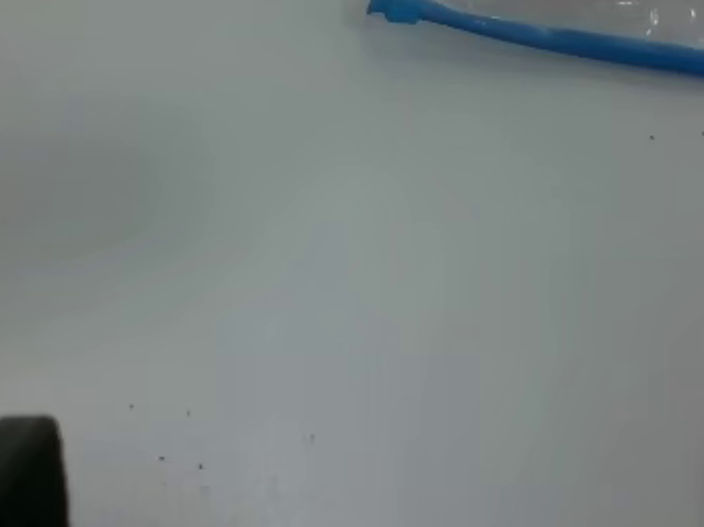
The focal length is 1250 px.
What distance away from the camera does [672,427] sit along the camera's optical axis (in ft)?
1.250

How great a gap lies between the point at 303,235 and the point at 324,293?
0.020 metres

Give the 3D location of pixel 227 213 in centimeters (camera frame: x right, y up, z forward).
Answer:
(-4.1, 1.6, 40.7)

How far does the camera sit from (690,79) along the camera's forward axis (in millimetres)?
420

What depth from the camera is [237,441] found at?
1.247 feet

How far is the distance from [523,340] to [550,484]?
4.6 cm

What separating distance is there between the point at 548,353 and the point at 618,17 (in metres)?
0.120

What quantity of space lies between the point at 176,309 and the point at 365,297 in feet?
0.197

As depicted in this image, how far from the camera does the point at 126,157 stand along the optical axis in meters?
0.411

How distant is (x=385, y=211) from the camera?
40.8 centimetres

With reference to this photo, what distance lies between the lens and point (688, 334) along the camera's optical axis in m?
0.395

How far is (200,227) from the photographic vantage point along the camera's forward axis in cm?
40.6

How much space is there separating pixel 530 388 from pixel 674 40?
0.132 m

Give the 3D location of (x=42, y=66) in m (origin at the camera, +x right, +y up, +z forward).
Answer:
(-0.104, 0.066, 0.418)

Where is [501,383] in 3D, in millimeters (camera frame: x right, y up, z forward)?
(46, -37, 388)

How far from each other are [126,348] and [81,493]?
0.151 ft

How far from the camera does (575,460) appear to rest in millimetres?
376

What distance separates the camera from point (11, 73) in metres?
0.418
